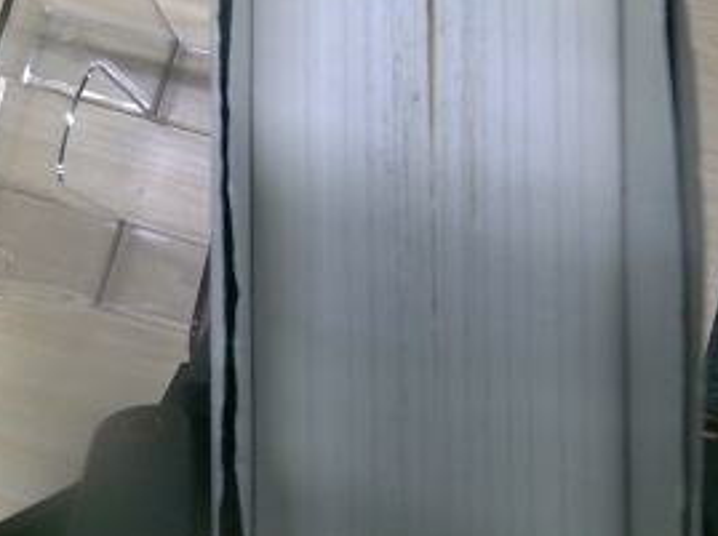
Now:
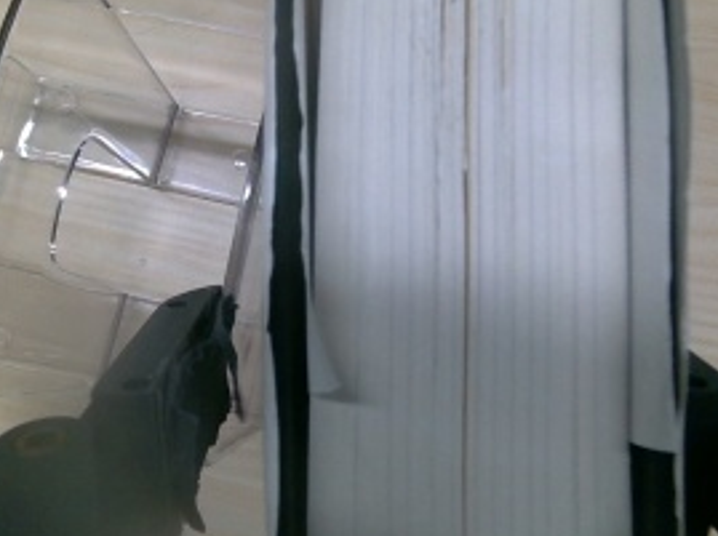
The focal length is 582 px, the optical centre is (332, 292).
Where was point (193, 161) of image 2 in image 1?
[191, 97]
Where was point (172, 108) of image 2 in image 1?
[173, 44]
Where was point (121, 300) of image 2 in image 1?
[119, 226]
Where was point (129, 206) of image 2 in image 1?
[128, 138]
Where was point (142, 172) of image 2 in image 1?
[144, 105]
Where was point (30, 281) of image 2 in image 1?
[32, 204]
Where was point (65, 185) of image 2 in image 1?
[72, 113]
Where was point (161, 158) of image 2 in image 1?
[161, 93]
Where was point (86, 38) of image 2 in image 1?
out of view
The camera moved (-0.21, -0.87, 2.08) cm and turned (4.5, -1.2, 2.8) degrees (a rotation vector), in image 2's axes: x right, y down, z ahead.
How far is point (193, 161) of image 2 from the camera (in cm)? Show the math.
Same point in image 1: (191, 97)
Lens distortion: small
With the camera's turn undone = (191, 97) rotated by (-4.5, 1.2, -2.8) degrees = (199, 154)
Disparity in y = 154 - 161 = -7 px, too small to triangulate
Depth: about 28.5 cm
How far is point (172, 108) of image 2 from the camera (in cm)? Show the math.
Same point in image 1: (173, 44)
Lens distortion: small
With the camera's turn undone = (173, 44) rotated by (-4.5, 1.2, -2.8) degrees = (180, 105)
Disparity in x = 180 - 172 = 8 px, too small to triangulate
Depth: about 28.8 cm
